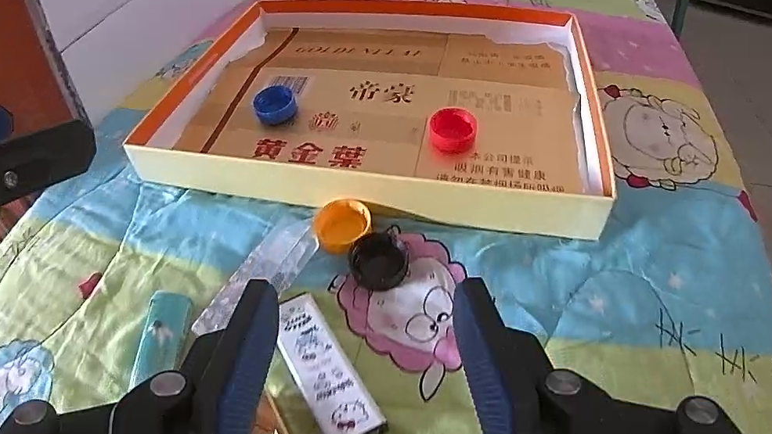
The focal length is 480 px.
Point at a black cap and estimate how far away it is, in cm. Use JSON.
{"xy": [376, 256], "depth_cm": 24.1}
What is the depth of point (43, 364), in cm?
20.4
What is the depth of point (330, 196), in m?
0.269
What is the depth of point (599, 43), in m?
0.411
